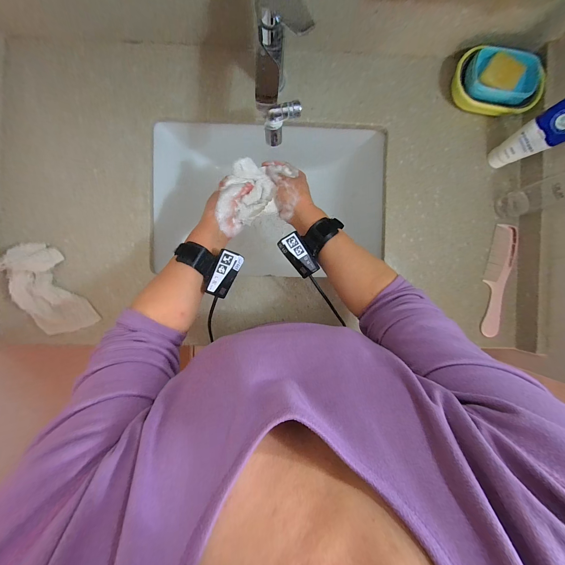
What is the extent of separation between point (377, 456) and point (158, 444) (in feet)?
0.457

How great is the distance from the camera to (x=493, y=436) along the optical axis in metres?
0.140

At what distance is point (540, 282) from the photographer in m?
0.445

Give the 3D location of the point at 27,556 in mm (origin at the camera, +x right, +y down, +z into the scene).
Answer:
(-113, 122, 108)

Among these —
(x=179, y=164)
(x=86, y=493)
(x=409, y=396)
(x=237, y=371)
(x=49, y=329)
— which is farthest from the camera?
(x=179, y=164)

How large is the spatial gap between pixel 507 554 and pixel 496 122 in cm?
65.8

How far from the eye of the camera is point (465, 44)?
445 millimetres

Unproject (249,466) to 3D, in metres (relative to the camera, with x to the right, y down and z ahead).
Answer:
(-0.020, 0.114, 0.152)

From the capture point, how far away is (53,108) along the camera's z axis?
1.505 ft

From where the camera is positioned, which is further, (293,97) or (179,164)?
(179,164)

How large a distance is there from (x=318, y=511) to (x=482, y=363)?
0.166 meters

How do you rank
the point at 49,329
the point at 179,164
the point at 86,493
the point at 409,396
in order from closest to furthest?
the point at 86,493 → the point at 409,396 → the point at 49,329 → the point at 179,164

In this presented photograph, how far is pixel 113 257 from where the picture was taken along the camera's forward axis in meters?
0.452

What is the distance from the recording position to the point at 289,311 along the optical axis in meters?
0.466

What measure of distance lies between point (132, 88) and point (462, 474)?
686mm

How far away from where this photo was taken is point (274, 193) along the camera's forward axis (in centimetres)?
40.6

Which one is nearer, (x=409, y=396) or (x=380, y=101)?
(x=409, y=396)

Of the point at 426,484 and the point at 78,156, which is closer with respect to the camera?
the point at 426,484

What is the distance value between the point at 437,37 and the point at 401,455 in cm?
64.2

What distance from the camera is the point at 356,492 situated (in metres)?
0.138

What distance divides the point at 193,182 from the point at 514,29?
65.1 cm

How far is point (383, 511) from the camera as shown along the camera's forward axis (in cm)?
12.9

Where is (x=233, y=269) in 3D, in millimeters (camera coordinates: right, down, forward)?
(-71, -19, 357)
